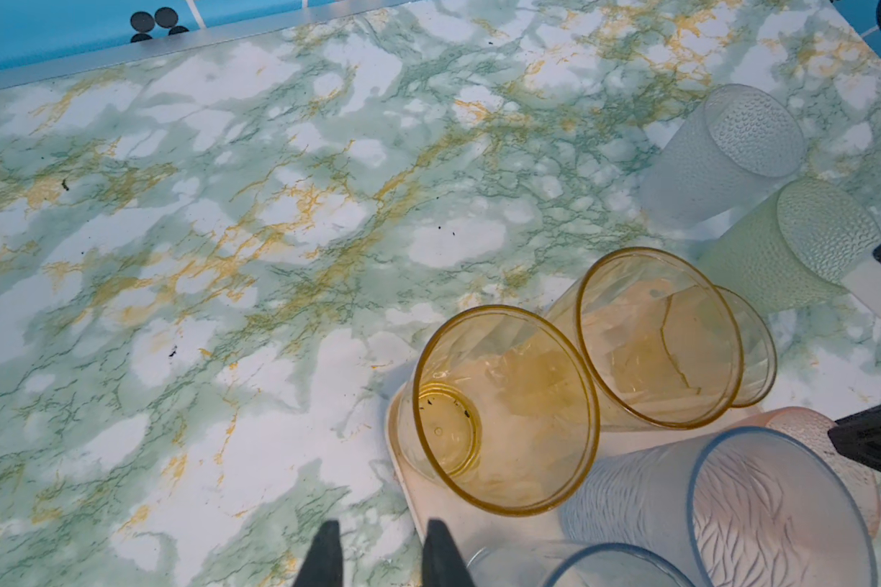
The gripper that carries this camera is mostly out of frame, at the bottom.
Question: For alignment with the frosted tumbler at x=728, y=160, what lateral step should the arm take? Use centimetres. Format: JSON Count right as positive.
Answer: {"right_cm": 24.4}

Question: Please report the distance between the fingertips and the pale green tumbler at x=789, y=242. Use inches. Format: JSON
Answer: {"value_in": 13.7}

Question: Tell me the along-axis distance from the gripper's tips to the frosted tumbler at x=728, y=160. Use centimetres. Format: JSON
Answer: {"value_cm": 26.7}

